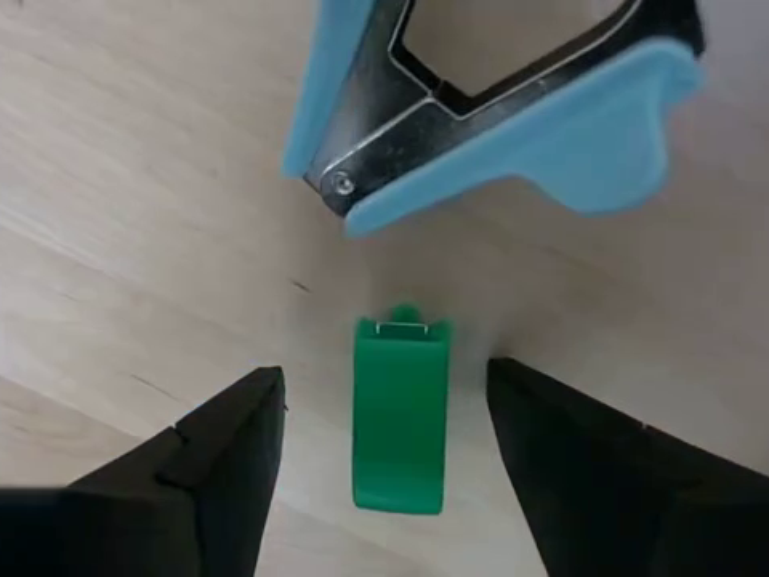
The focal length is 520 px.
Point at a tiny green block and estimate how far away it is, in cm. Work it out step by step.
Pixel: (399, 419)
Endpoints: (396, 512), (403, 305)
Apparent size = sqrt((403 - 396)^2 + (512 - 305)^2) = 207 px
Physical size ≈ 3.7 cm
Distance from the camera = focal length * physical size / apparent size = 520 * 3.7 / 207 = 9.3 cm
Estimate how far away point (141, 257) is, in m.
0.094
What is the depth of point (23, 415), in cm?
12.4
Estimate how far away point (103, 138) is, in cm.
8.4
